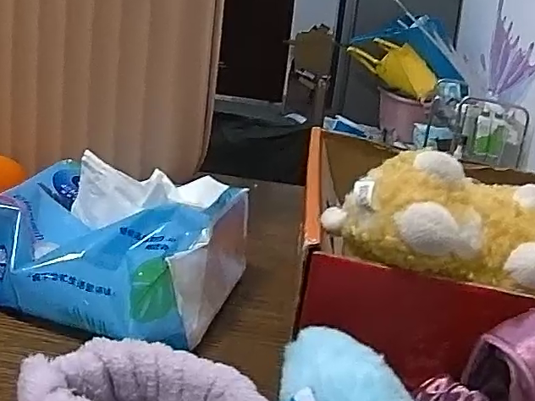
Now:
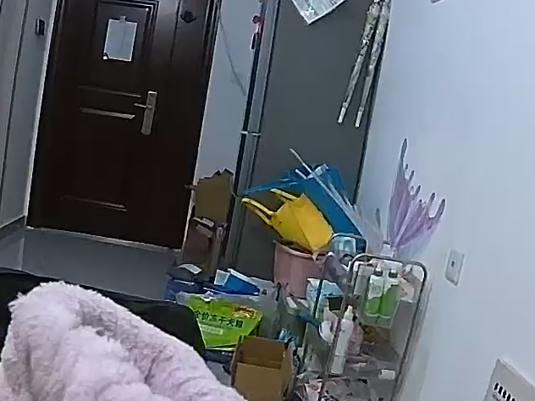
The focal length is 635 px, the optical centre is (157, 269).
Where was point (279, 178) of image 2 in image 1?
[382, 28]
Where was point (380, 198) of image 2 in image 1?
[481, 47]
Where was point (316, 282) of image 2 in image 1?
[422, 127]
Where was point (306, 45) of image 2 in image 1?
out of view
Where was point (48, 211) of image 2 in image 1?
hidden
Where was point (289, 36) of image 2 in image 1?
out of view
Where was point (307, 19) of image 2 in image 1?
out of view
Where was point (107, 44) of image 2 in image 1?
out of view
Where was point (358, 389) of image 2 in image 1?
hidden
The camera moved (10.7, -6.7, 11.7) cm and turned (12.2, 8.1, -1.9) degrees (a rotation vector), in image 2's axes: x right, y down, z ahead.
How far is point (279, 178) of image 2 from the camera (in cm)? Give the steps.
Same point in image 1: (382, 28)
Lens distortion: too large to triangulate
Estimated depth ≈ 278.1 cm
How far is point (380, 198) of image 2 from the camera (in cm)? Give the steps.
Same point in image 1: (481, 47)
Lens distortion: too large to triangulate
Estimated depth ≈ 241.8 cm
